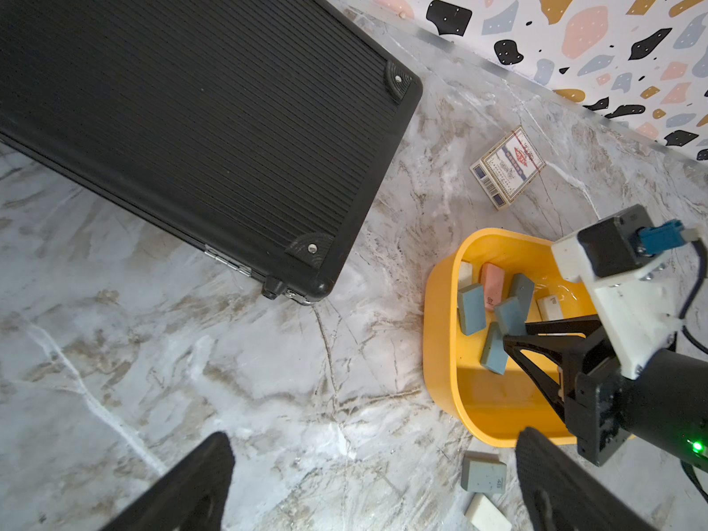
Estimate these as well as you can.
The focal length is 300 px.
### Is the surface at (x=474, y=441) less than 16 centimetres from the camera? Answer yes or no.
No

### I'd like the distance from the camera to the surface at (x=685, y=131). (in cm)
Around 48.9 centimetres

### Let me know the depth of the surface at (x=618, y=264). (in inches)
Around 6.8 inches

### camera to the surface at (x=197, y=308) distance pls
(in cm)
Around 23.2 centimetres

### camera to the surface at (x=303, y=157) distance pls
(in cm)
Around 21.4 centimetres

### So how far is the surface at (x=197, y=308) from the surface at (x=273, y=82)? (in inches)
Around 6.4 inches

